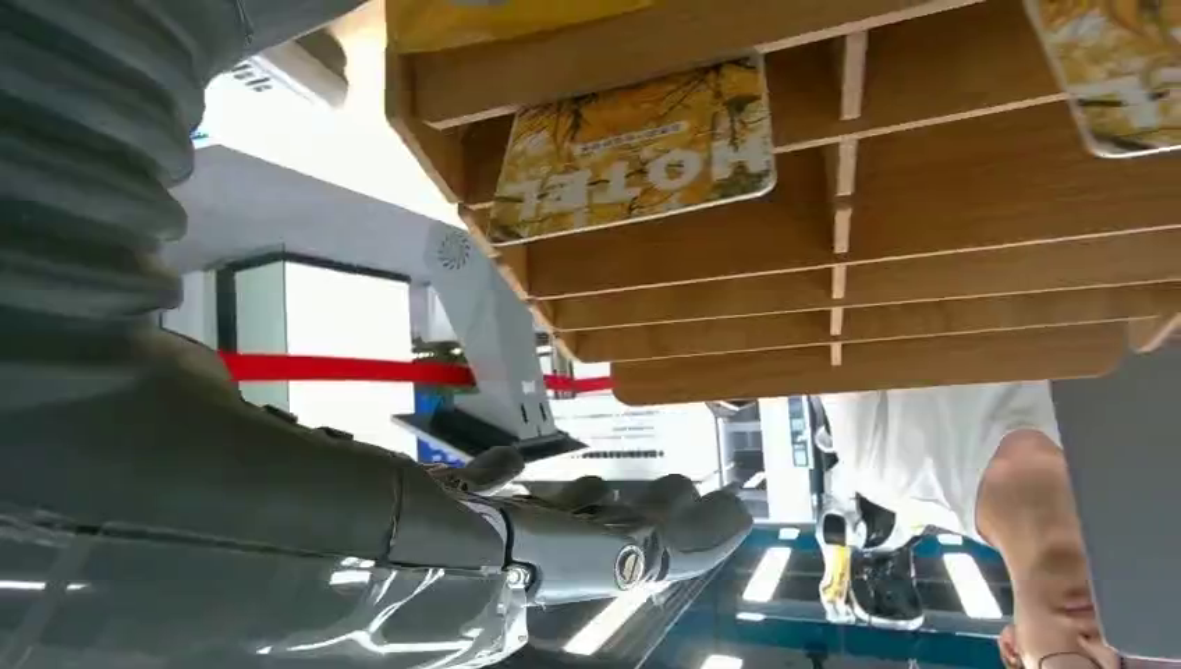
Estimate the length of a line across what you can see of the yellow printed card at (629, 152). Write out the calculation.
True size: about 5.3 cm
Edges: (499, 180), (769, 123)
Size in the image = sqrt((769 - 499)^2 + (180 - 123)^2) = 276 px
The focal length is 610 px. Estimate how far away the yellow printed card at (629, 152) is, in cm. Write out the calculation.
Depth = focal length * true size / size in the image = 610 * 5.3 / 276 = 11.7 cm
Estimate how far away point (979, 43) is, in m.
0.126
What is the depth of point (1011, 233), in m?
0.161
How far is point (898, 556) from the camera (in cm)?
194.6
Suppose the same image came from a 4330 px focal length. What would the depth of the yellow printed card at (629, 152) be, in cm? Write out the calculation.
Depth = focal length * true size / size in the image = 4330 * 5.3 / 276 = 83.1 cm
